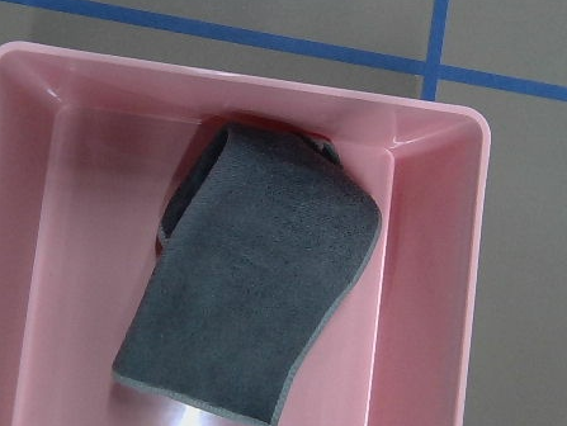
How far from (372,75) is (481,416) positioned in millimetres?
242

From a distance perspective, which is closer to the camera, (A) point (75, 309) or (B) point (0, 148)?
(B) point (0, 148)

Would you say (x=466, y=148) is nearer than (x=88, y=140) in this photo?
Yes

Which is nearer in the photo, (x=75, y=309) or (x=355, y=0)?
(x=75, y=309)

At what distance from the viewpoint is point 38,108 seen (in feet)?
1.070

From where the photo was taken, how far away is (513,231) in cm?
41.6

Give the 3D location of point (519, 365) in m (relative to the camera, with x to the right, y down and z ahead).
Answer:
(0.160, 0.104, 0.418)

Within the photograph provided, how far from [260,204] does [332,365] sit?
4.89 inches

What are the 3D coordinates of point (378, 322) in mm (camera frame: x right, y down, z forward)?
(62, 72, 396)

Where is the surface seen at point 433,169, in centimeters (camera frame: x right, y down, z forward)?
(8.7, -2.6, 34.9)

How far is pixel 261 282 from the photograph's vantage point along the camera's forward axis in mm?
349

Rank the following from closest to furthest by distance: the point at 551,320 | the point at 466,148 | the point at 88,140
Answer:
the point at 466,148, the point at 88,140, the point at 551,320

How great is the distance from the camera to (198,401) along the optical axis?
346 mm

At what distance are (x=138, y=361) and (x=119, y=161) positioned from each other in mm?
124

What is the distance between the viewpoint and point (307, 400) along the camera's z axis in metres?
0.389

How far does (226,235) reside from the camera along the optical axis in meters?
0.342

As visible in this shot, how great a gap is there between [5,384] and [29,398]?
1.16 inches

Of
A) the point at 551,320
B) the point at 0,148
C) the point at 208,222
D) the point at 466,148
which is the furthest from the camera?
the point at 551,320

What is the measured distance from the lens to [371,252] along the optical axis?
1.187ft

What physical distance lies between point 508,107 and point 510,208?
7.0cm

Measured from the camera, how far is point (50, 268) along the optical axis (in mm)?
359

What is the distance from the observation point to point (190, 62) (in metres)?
0.376

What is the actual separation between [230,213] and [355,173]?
0.328 feet
